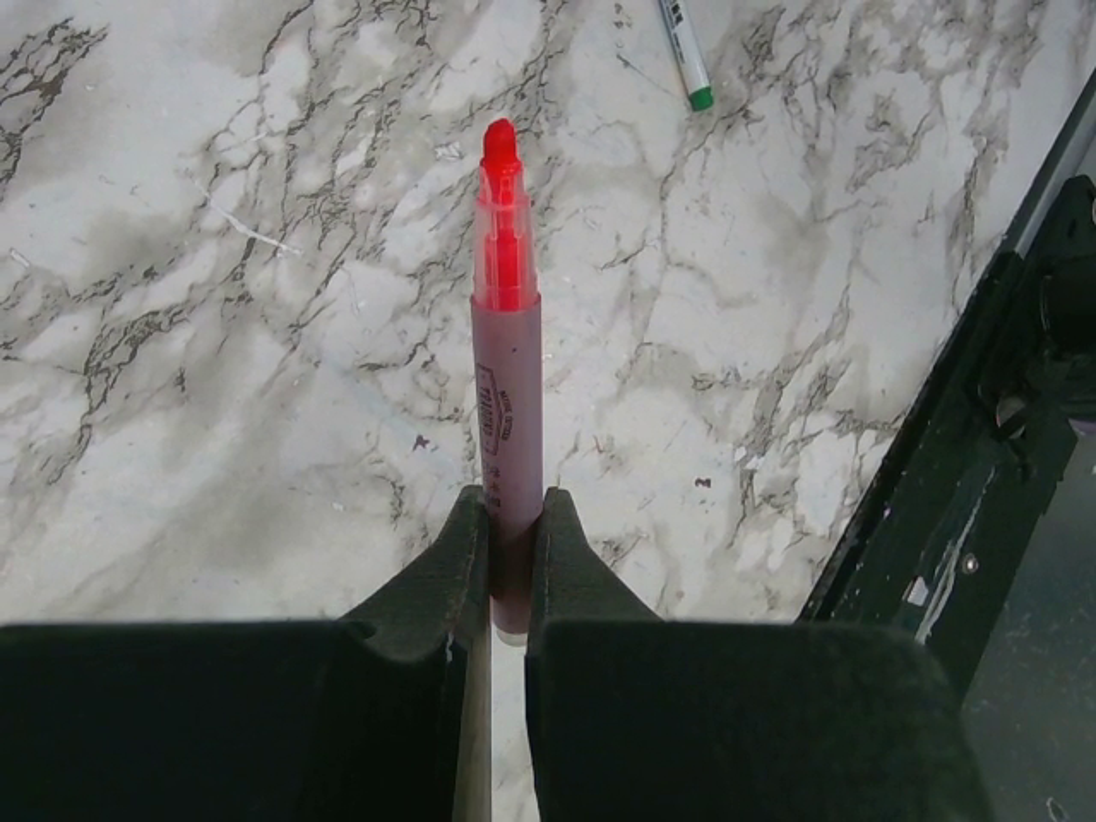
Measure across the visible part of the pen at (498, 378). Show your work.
Actual size ≈ 1.0 cm
Opposite edges: (476, 379), (539, 377)
Size in the image = √((539 − 476)² + (379 − 377)²) = 63 px
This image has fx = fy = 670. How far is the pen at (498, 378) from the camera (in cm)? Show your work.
Depth = focal length × actual size ÷ size in the image = 670 × 1.0 ÷ 63 = 10.6 cm
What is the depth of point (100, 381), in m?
0.212
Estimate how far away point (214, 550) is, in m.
0.226
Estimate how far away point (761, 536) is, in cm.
33.4
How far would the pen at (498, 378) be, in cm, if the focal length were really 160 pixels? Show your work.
Depth = focal length × actual size ÷ size in the image = 160 × 1.0 ÷ 63 = 2.5 cm
